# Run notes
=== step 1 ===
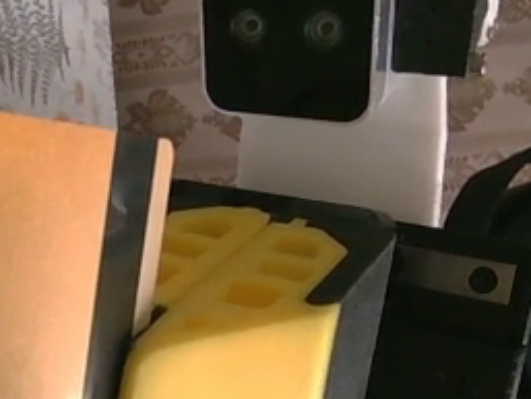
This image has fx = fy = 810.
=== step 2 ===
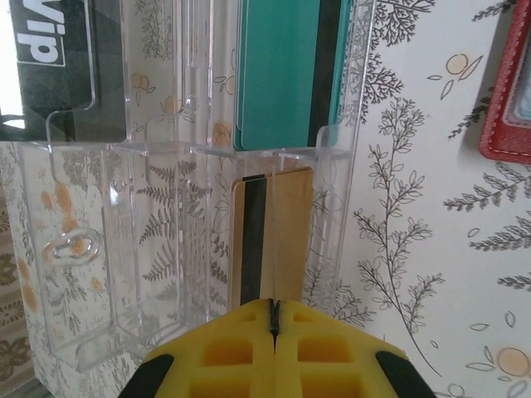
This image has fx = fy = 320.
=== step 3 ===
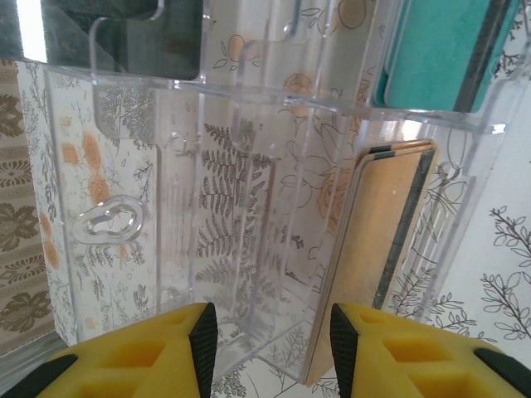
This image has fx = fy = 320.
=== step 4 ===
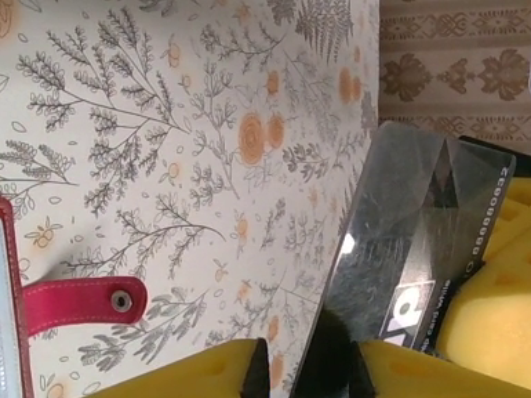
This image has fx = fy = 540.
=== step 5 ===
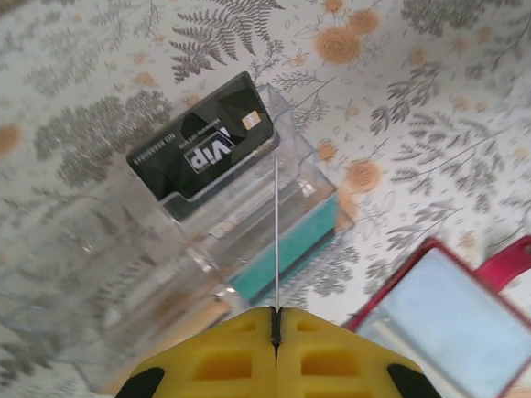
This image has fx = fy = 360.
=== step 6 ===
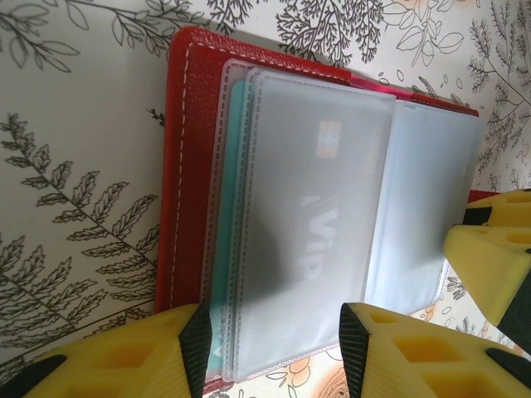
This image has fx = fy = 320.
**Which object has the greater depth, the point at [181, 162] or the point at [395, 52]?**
The point at [395, 52].

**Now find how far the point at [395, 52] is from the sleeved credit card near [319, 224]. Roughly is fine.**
Roughly 8 cm.

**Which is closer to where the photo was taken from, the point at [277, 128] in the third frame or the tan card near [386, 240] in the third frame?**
The tan card near [386, 240] in the third frame.

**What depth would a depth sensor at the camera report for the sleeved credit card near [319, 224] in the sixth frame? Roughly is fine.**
Roughly 10 cm.

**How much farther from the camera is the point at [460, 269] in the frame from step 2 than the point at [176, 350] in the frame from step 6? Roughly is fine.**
7 cm.

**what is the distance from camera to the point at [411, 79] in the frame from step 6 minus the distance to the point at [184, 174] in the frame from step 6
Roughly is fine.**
Roughly 5 cm.

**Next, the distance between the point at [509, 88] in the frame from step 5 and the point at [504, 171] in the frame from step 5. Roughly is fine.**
Roughly 9 cm.

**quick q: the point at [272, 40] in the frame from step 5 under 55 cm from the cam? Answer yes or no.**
Yes.

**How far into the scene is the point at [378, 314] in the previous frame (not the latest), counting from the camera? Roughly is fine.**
Roughly 26 cm.

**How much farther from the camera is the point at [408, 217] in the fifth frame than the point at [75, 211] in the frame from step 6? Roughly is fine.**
22 cm.

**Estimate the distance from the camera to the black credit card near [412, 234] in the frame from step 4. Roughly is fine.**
Roughly 10 cm.

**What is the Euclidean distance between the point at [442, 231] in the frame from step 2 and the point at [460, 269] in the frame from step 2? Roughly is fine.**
Roughly 2 cm.

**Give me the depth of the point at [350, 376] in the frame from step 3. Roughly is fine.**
Roughly 8 cm.

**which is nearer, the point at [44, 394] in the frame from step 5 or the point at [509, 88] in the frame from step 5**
The point at [44, 394] in the frame from step 5.

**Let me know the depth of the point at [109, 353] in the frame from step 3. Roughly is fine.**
Roughly 7 cm.

